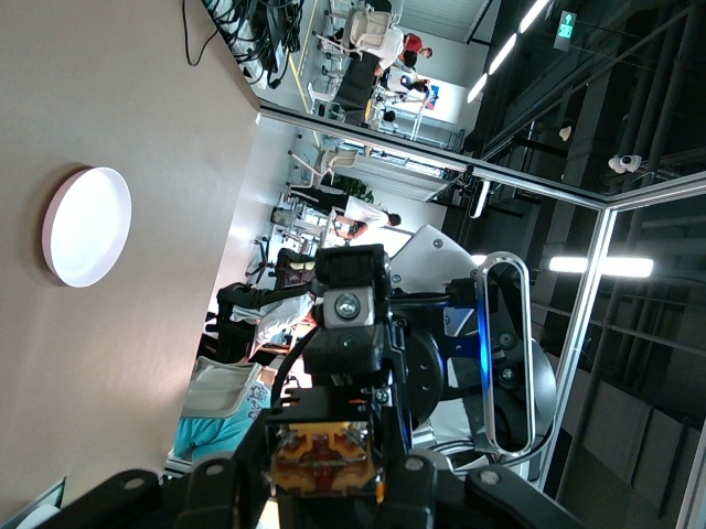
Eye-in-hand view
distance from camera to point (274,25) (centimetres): 104
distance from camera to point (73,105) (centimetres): 52
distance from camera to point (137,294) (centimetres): 82
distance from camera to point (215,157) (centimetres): 101
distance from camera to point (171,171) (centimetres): 82
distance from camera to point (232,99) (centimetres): 102
